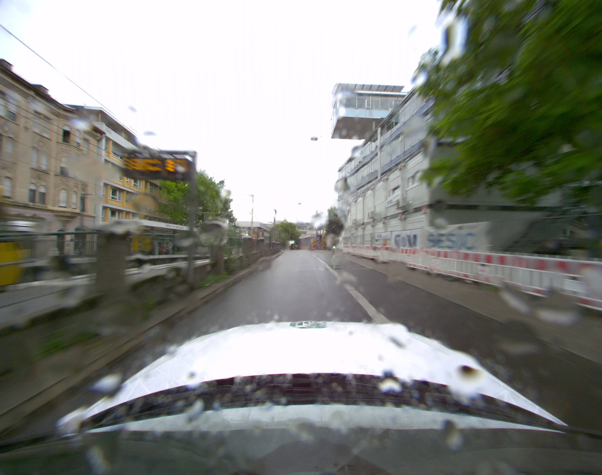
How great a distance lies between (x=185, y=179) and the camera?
5.91 metres

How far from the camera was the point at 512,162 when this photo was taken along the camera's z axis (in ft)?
28.2

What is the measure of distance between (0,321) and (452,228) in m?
10.8

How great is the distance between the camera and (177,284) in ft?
17.7

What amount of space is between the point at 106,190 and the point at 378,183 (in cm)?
3814

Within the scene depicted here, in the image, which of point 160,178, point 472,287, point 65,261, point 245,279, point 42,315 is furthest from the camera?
point 245,279

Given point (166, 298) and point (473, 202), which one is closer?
point (166, 298)

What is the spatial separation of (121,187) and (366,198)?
38122mm

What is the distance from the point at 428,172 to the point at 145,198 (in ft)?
160

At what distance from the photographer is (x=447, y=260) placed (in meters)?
8.40

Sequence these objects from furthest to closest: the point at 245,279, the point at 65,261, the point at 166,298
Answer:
the point at 245,279
the point at 166,298
the point at 65,261

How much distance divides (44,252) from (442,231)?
10483 mm

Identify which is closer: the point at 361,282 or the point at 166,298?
the point at 166,298

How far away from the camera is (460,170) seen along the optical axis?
7.06 m

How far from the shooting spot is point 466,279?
24.3 feet

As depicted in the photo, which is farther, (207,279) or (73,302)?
(207,279)

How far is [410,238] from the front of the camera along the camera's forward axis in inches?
446

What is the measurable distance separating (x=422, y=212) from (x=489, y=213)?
2.80 m

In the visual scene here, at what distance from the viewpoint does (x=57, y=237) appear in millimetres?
2906

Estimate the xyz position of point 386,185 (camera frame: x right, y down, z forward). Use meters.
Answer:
(5.33, -3.29, 14.79)

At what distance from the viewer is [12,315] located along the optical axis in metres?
2.83

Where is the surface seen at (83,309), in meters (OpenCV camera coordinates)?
(-3.10, 1.02, 3.15)

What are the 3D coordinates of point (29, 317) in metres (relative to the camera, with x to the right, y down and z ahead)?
(-3.20, 0.93, 2.62)
